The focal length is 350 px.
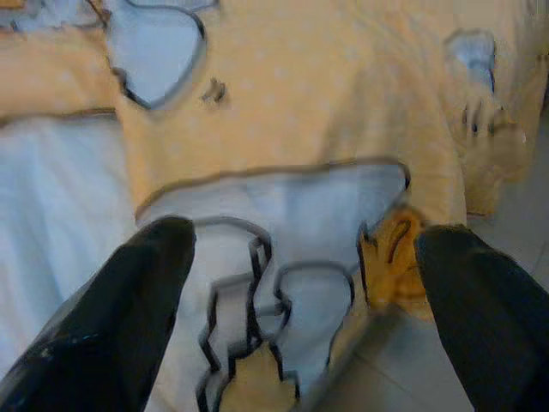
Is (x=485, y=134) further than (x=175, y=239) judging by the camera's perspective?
Yes

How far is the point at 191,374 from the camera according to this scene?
0.213 meters

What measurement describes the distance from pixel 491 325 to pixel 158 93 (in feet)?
0.912

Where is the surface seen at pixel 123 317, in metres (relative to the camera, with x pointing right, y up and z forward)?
(-0.027, -0.019, 0.061)

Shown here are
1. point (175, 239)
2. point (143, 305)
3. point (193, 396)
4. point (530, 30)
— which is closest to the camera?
point (143, 305)

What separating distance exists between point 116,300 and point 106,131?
11.26 inches

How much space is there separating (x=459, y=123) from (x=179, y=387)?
33.5 centimetres

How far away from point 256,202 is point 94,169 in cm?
14.1

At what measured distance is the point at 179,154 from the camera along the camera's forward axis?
0.263 metres

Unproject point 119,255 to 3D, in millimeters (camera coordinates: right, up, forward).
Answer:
(-33, -10, 75)

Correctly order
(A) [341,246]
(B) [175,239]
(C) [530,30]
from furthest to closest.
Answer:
(C) [530,30] → (A) [341,246] → (B) [175,239]

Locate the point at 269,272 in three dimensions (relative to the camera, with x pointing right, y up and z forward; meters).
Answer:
(-0.005, -0.045, 0.241)

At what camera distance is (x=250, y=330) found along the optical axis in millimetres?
233

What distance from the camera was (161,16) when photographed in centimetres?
32.3

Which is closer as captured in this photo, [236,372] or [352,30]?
[236,372]

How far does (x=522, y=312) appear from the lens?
6.2cm

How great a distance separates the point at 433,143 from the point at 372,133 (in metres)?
0.074

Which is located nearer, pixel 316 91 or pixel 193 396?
pixel 193 396

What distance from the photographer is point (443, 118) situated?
33.1 centimetres

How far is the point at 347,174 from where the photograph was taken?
0.280 metres

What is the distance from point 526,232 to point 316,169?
3.072ft

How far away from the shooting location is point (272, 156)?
0.263 meters

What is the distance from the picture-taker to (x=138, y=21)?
0.312 metres
